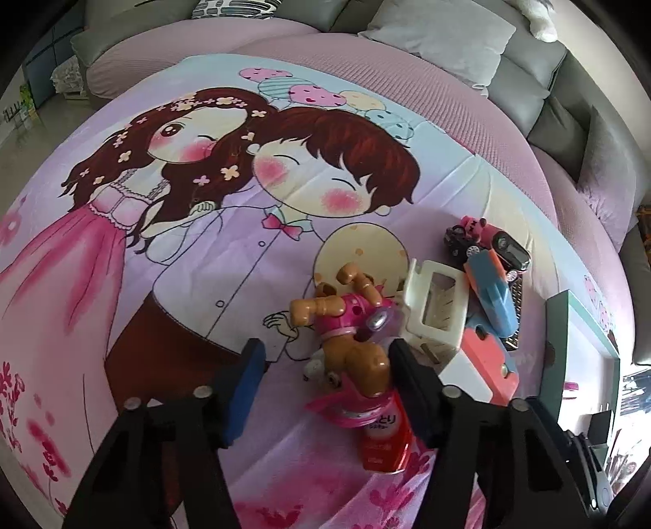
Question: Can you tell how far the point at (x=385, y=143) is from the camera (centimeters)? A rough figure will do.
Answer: 21

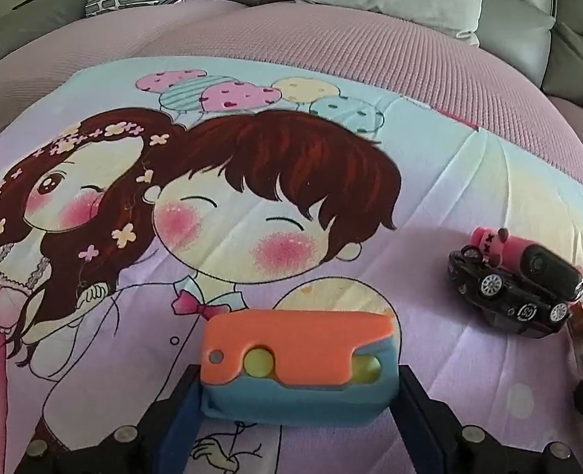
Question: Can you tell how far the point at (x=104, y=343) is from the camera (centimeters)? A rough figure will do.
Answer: 12

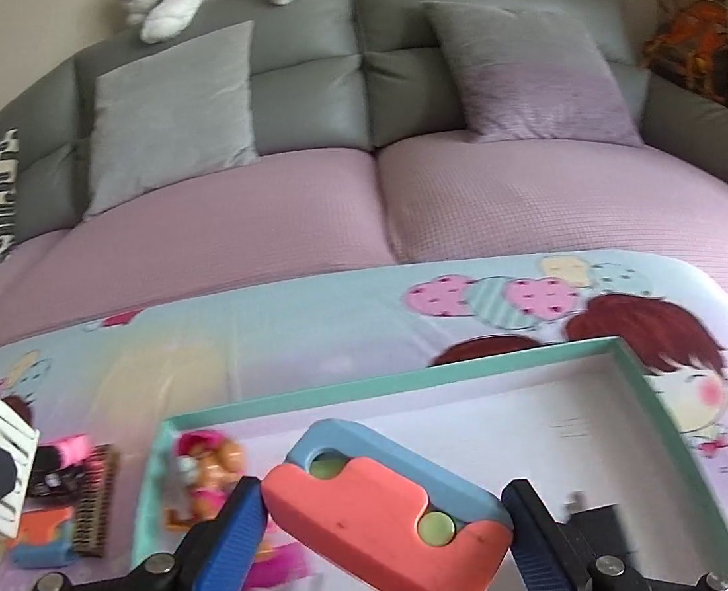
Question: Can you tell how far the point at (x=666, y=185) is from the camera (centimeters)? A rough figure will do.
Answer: 53

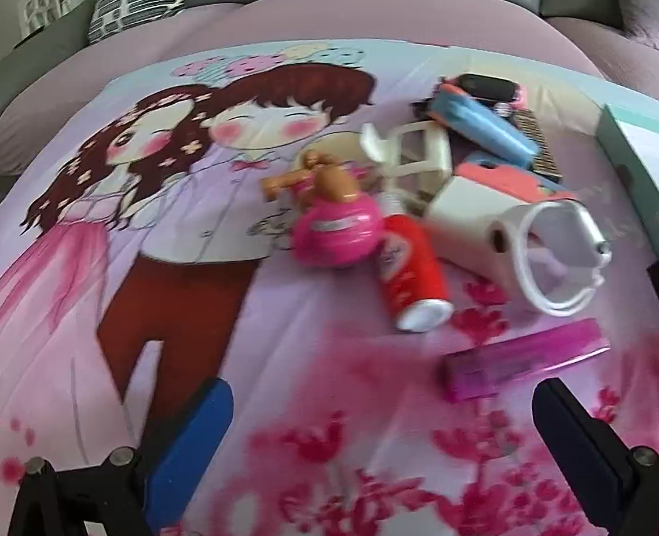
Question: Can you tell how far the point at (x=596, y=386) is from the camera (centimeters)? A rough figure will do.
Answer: 11

